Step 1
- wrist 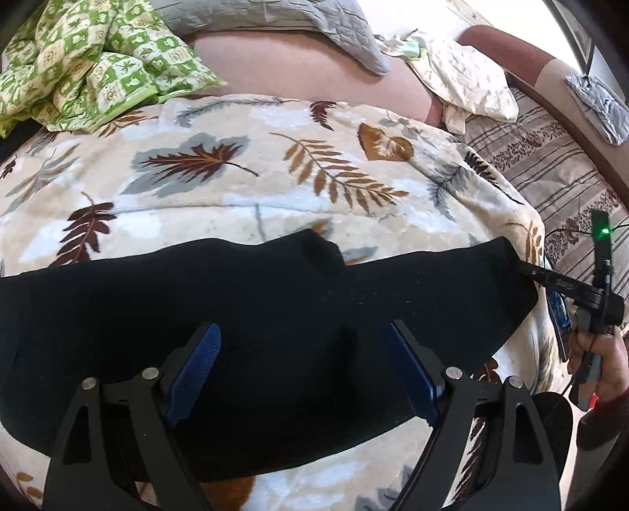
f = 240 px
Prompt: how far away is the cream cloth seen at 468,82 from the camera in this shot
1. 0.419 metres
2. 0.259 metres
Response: 1

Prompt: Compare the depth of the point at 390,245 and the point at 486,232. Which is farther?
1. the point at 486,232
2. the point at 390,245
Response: 1

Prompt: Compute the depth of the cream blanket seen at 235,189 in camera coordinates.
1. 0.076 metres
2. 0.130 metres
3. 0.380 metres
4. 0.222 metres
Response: 4

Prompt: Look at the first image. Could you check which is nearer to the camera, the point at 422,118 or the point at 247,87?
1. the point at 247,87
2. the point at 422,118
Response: 1

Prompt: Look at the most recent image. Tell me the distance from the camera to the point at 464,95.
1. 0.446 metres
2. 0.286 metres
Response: 1

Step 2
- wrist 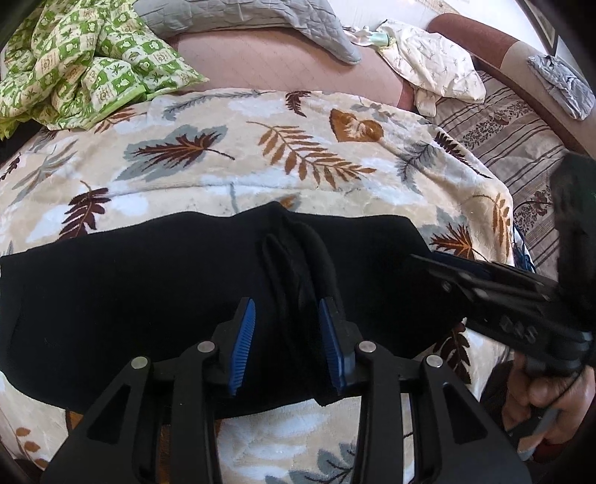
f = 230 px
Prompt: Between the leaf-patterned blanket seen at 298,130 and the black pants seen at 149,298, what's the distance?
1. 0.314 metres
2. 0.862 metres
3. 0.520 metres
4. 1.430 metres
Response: 1

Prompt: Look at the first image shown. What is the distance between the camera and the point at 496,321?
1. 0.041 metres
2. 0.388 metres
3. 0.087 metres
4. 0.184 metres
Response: 4

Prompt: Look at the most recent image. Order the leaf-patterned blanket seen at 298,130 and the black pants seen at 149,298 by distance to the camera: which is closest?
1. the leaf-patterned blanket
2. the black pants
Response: 2

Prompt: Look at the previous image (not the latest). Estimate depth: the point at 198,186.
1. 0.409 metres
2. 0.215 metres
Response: 2

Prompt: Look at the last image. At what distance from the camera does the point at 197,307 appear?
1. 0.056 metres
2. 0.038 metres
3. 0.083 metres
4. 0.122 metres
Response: 4

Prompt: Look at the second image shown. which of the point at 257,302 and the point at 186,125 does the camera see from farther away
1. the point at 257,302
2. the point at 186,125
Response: 2

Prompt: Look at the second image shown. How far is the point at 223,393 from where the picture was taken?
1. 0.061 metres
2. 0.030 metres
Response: 1

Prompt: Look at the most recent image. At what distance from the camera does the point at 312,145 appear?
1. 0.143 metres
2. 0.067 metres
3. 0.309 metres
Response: 3

